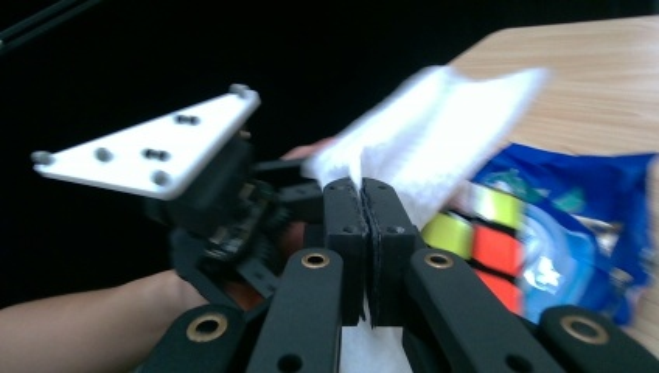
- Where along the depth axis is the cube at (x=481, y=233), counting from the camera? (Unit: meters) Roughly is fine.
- 0.12 m.
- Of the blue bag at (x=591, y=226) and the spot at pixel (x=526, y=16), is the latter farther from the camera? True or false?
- True.
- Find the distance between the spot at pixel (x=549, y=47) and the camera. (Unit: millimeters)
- 431 mm.
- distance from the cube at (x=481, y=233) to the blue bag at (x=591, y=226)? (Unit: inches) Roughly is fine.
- 6 in.
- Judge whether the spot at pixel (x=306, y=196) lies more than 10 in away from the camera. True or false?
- False.
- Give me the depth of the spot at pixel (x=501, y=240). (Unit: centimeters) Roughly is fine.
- 12 cm.
